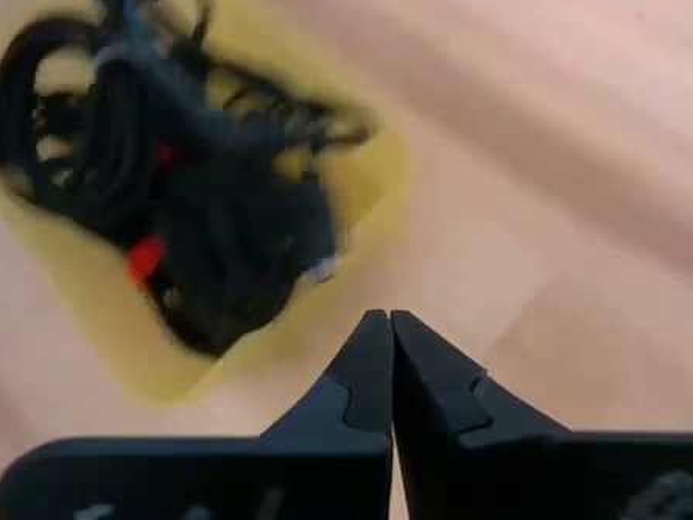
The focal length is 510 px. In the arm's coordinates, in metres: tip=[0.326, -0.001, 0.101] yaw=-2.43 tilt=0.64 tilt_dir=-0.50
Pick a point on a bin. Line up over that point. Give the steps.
Bin: pixel (371, 170)
Spot straight below the gripper: (435, 348)
Gap right in the image: about -0.027 m
Gap up in the image: about 0.084 m
Image right, in the arm's axes = (cos(yaw), sin(yaw)) = (cos(-2.43), sin(-2.43)) = (-0.757, -0.653)
Image up, in the arm's axes = (-sin(yaw), cos(yaw)) = (0.653, -0.757)
Move = gap right * image right + gap up * image up = -0.027 * (-0.757, -0.653) + 0.084 * (0.653, -0.757) = (0.075, -0.046) m
Goal = tip + move = (0.326, -0.001) + (0.075, -0.046) = (0.401, -0.047) m
Distance to move = sqrt(0.075^2 + (-0.046)^2) = 0.088 m
Lined up before moving (within 0.02 m)? 0.088 >= 0.02, so no
